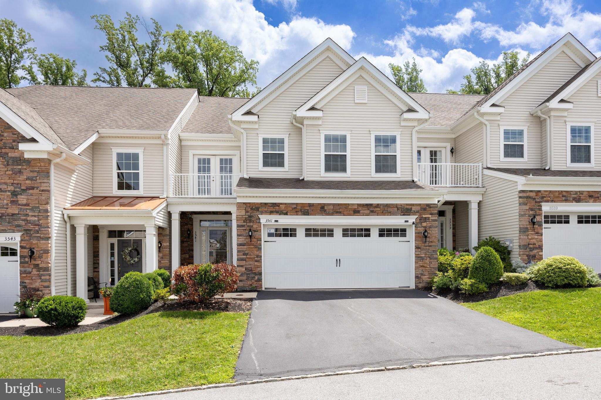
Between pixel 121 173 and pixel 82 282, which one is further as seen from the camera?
pixel 121 173

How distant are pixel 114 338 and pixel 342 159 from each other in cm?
924

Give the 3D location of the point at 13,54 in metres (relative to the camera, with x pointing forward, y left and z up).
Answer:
(27.30, 18.21, 9.22)

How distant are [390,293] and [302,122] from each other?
6.54m

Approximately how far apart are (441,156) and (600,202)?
6060 millimetres

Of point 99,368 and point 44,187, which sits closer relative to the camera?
point 99,368

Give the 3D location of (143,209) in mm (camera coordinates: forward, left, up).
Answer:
(13703, 4987, -299)

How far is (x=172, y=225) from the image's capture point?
15680 mm

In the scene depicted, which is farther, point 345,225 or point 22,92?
point 22,92

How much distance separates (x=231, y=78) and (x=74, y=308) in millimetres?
22510

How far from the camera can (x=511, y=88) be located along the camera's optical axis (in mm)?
16062

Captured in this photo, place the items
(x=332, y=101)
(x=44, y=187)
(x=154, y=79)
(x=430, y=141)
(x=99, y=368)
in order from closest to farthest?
(x=99, y=368) < (x=44, y=187) < (x=332, y=101) < (x=430, y=141) < (x=154, y=79)

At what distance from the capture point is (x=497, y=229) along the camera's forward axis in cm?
1551

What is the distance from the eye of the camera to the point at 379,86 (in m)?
15.2

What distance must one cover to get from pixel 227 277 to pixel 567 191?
37.4ft

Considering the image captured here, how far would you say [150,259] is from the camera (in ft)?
46.1

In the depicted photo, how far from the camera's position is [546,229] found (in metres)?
14.3

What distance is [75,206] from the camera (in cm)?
1399

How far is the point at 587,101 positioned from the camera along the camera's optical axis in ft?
51.5

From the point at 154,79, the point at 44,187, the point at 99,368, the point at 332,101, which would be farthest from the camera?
the point at 154,79

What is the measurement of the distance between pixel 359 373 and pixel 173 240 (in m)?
10.4

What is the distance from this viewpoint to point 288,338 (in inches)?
343

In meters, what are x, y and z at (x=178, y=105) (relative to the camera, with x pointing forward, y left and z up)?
(18.19, 5.13, 4.00)
